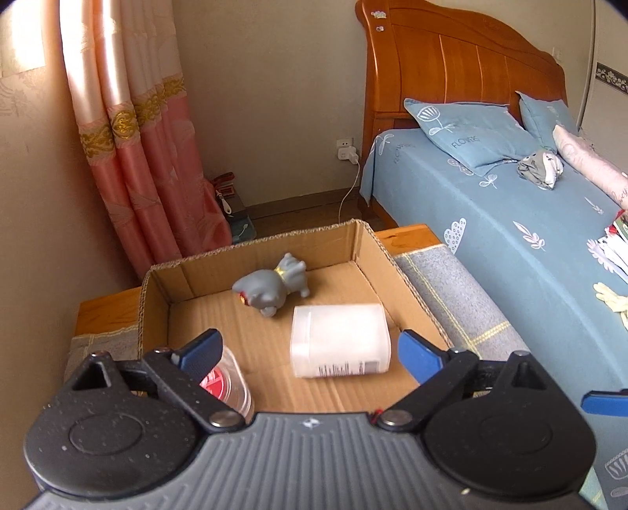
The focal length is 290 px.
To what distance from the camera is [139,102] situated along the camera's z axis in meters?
0.423

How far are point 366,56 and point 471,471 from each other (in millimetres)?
1346

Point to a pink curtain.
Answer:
[149, 157]

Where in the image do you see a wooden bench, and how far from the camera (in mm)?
(408, 235), 429 mm

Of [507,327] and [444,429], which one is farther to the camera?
[507,327]

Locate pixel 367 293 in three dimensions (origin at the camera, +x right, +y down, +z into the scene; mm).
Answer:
(65, 35, 334)

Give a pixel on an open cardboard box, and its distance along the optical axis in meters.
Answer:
[361,243], 0.343 meters

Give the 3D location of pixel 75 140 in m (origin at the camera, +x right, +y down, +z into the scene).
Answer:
(-0.443, -0.233, 0.381)

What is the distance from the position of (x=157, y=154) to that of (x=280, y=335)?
463mm

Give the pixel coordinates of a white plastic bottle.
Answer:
(340,339)

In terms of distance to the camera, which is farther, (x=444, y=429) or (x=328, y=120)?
(x=328, y=120)

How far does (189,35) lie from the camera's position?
751mm

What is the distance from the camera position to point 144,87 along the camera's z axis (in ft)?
1.383

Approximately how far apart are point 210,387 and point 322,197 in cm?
130.4

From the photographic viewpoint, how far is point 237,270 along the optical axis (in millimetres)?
323

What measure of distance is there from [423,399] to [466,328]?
293mm

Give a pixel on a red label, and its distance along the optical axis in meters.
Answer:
(214, 383), 0.209 meters

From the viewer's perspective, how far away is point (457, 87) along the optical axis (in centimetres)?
103.2

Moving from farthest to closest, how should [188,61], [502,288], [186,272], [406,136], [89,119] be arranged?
[406,136] → [188,61] → [502,288] → [89,119] → [186,272]

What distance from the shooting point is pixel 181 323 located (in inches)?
11.81

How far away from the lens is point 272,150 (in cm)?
119.9

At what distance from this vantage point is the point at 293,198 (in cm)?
139.7

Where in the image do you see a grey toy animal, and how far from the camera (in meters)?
[271,288], 0.288 meters
